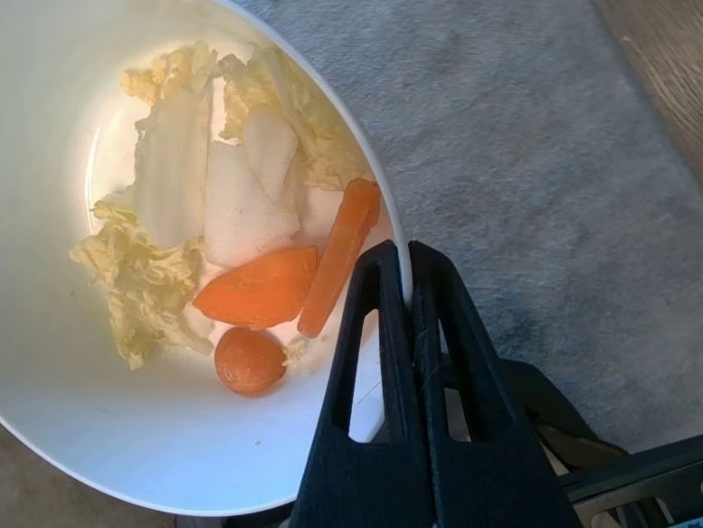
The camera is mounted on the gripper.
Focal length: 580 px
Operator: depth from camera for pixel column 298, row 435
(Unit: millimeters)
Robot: Around 151 mm.
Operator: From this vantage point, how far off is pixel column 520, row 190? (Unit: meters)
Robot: Around 0.743 m.
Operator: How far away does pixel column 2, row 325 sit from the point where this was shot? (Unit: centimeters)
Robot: Around 15.2 cm.
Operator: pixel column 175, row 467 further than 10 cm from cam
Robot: Yep.
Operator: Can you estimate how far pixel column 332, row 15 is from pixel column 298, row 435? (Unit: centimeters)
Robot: Around 66.8 cm.
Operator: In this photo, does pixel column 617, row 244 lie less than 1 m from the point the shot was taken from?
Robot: Yep.
